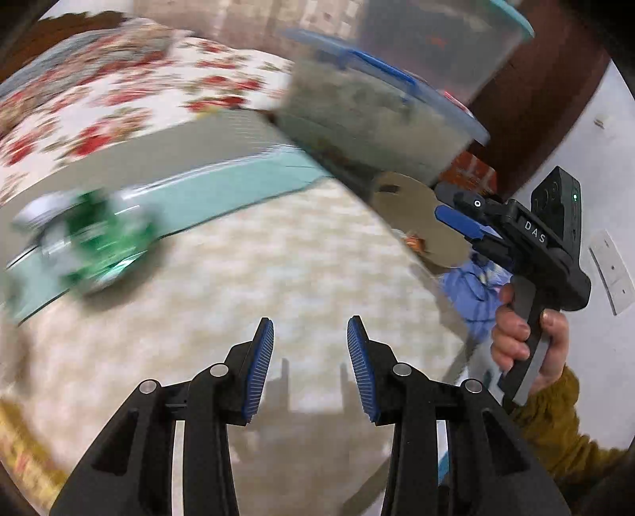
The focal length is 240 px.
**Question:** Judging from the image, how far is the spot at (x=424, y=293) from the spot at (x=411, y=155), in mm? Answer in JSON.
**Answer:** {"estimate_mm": 320}

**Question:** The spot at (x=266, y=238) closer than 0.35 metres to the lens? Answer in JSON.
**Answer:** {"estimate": true}

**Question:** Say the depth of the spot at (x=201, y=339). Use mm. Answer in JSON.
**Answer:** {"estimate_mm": 162}

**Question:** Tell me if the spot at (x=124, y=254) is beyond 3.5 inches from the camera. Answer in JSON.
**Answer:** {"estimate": true}

